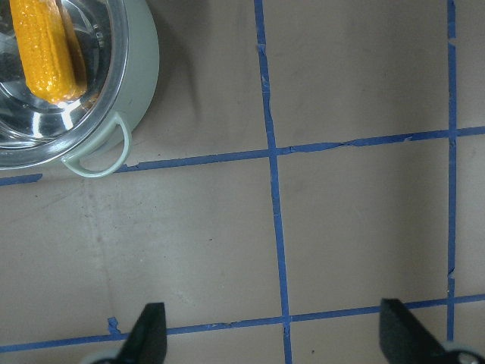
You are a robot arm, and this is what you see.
How should I move — left/right, up/down — so the gripper aims at the corn at (48, 52)? Use m. Reply in plain English.
Answer: It needs 0.205 m to the left and 0.168 m up.
Robot self-check: advance 0.29 m in gripper direction; still short of the corn at (48, 52)?
Answer: no
